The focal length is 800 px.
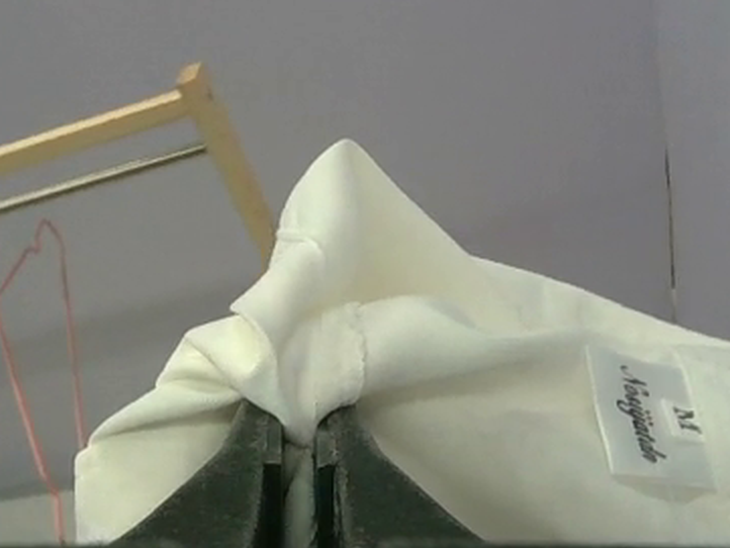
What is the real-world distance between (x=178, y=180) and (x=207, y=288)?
142 mm

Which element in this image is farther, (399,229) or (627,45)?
(627,45)

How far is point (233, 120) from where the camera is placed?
769 millimetres

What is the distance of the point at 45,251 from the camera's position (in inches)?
34.23

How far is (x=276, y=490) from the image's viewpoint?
0.097 metres

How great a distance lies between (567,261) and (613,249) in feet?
0.159

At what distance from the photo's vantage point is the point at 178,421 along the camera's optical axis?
0.451ft

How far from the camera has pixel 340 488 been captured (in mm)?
92

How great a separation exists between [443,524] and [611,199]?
2.563 ft

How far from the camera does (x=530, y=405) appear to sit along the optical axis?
156 mm

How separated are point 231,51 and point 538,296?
59.8 cm

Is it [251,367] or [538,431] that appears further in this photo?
[538,431]

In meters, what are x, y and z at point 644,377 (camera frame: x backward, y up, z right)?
(-0.173, -0.022, 0.059)

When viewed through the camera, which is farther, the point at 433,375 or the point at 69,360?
the point at 69,360

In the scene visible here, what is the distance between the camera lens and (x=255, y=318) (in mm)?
133

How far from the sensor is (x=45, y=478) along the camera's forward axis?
3.416 ft

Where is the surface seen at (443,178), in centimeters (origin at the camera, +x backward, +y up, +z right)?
(-80.7, 9.4, 7.7)

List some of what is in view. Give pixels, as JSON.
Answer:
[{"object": "label", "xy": [648, 421]}]
